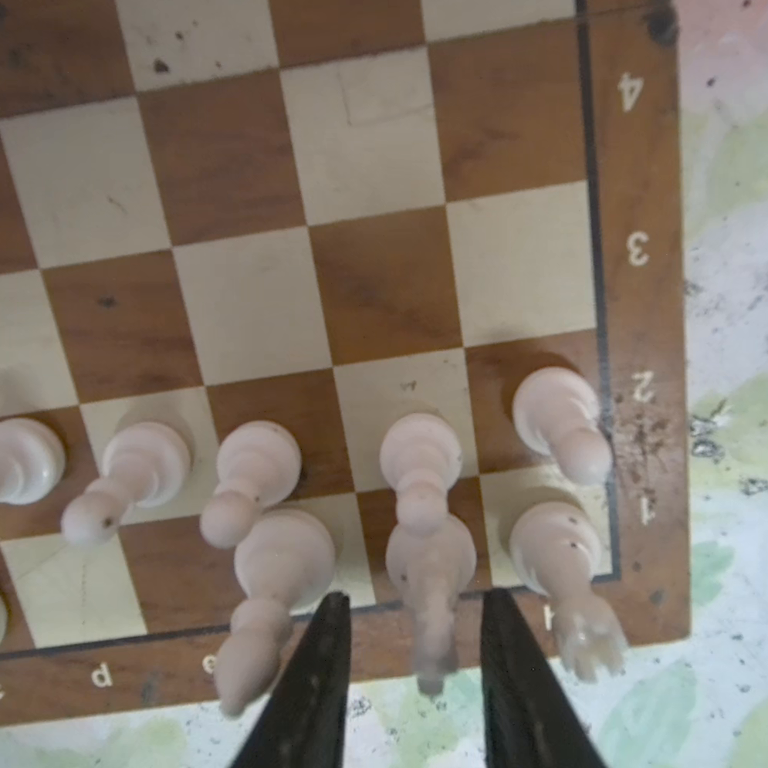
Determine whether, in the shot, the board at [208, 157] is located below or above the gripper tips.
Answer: above
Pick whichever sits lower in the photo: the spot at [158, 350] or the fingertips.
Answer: the fingertips
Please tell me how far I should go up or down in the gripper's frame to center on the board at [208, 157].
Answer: up by 7.1 cm
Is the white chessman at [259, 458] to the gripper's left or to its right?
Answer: left
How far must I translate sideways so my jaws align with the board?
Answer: left by 3.6 cm
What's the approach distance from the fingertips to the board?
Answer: 3.5 cm
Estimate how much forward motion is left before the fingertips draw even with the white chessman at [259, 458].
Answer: 1.7 cm
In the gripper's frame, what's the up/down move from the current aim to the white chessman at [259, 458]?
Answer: up by 2.3 cm
